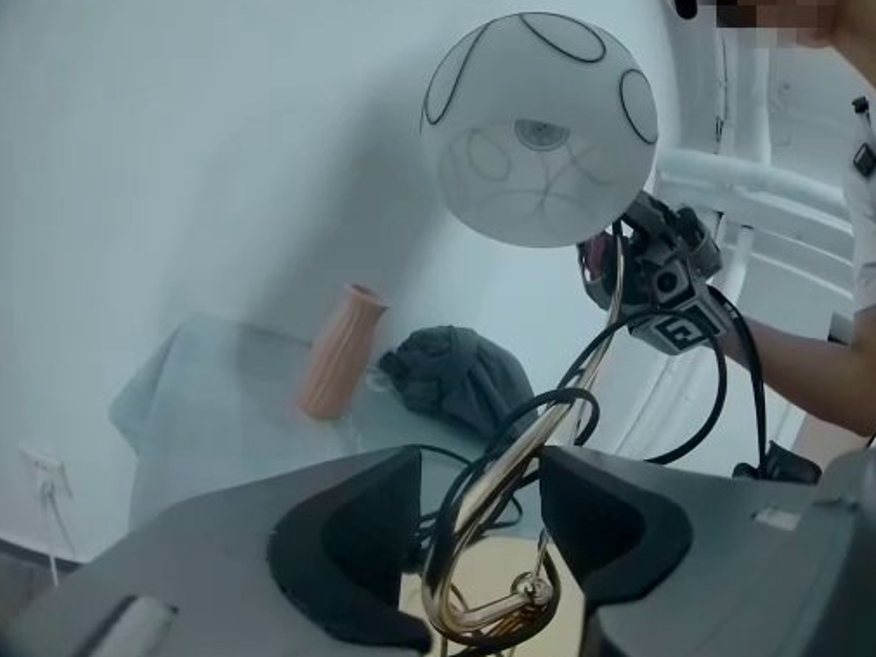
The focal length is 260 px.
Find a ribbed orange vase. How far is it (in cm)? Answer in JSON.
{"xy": [340, 352], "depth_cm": 20.6}
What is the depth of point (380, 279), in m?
0.38
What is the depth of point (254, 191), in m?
0.24
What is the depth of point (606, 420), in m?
1.05
